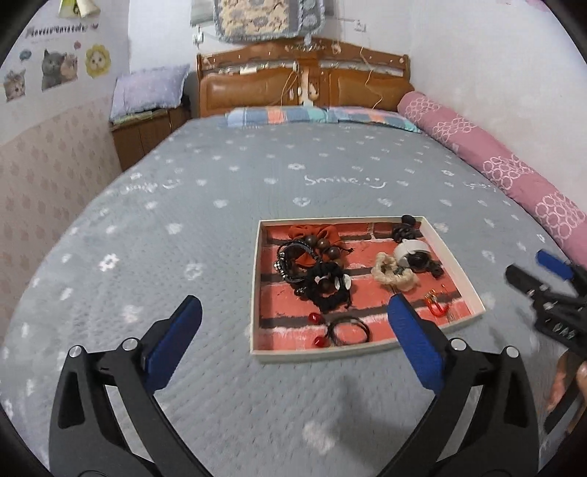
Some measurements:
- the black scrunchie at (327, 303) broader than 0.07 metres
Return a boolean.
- false
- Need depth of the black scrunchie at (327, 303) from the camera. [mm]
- around 288 millimetres
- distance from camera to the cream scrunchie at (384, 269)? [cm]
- around 32.5 centimetres
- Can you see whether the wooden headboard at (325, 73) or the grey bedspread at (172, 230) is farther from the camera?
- the wooden headboard
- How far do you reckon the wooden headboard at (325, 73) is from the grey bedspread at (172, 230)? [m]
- around 1.667 metres
